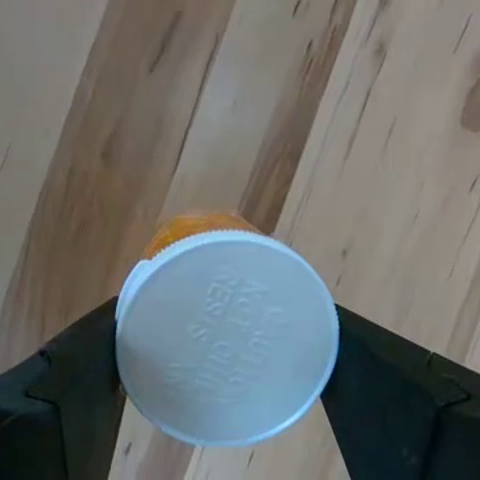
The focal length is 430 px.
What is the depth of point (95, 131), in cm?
16.0
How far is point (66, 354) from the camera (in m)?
0.072
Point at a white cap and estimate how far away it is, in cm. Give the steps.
Pixel: (228, 326)
Endpoints: (227, 231), (227, 444)
Apparent size = 444 - 231 = 213 px
Actual size ≈ 4.5 cm
Distance = focal length × actual size / apparent size = 430 × 4.5 / 213 = 9.1 cm
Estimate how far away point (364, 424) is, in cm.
7.9
